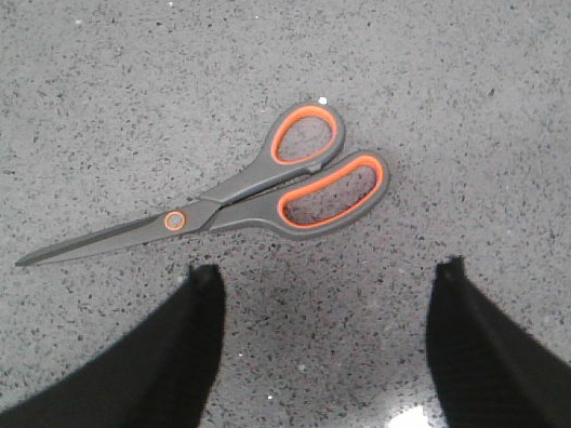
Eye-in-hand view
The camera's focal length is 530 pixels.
my fingertips and the scissors at column 229, row 206, less than 40 cm apart? Reply YES or NO.
YES.
